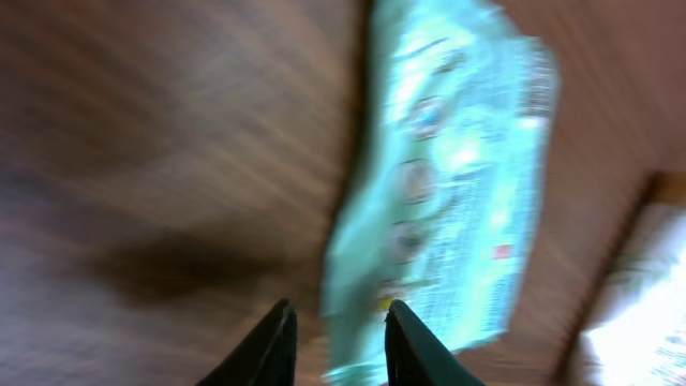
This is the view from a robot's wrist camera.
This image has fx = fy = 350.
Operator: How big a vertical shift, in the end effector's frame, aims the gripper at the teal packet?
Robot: 0.1 inches up
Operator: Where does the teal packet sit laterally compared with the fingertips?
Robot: 1.3 inches right
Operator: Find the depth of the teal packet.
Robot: 4.8 inches
